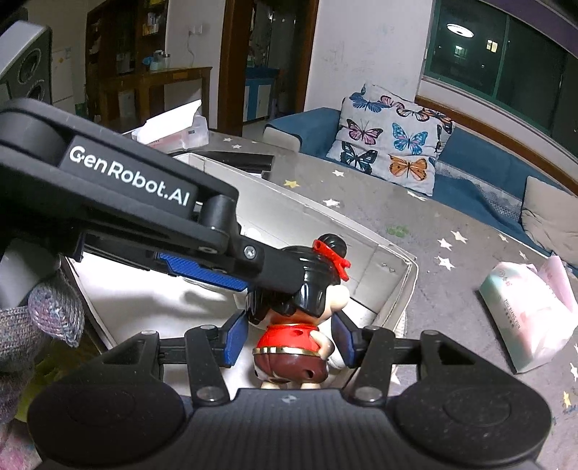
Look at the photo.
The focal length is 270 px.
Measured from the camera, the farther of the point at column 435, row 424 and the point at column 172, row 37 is the point at column 172, row 37.
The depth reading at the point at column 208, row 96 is 2.2 metres.
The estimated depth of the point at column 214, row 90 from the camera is 2.1 metres.
